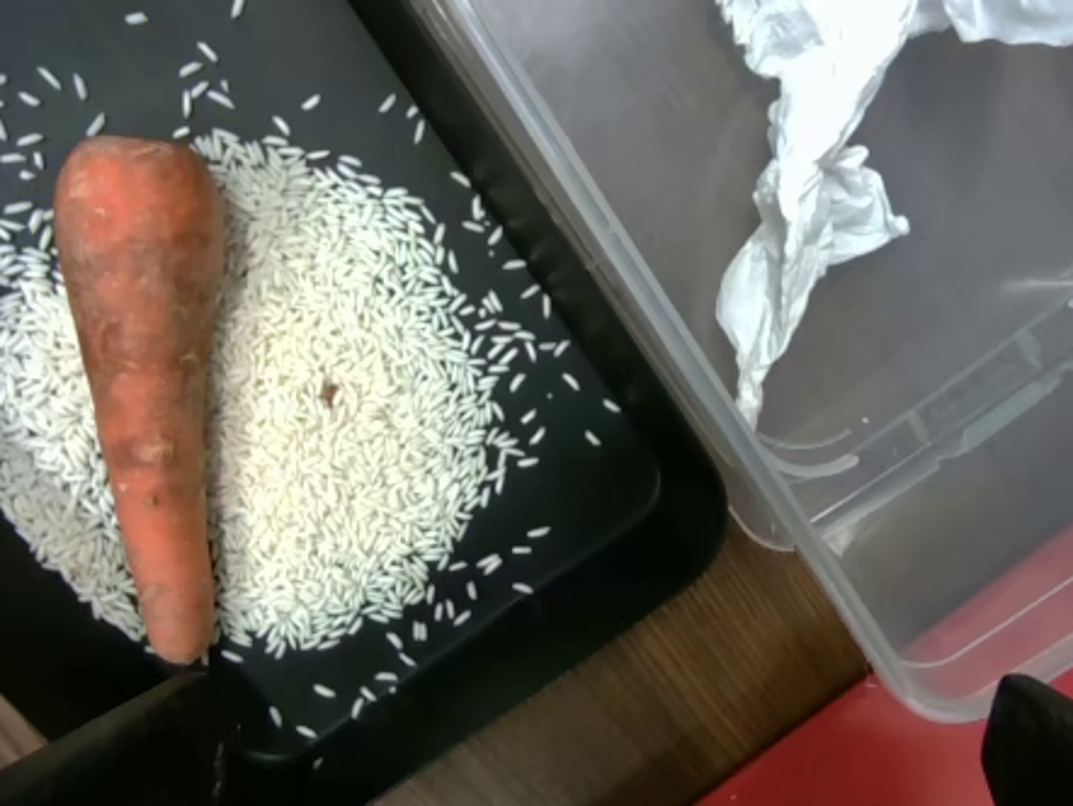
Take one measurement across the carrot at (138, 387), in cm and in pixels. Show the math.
Physical size ~ 12.4 cm
Edge pixels: (138, 142), (138, 600)
Apparent size = 600 - 142 = 458 px
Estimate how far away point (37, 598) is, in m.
0.230
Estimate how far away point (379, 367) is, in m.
0.233
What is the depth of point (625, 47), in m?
0.228
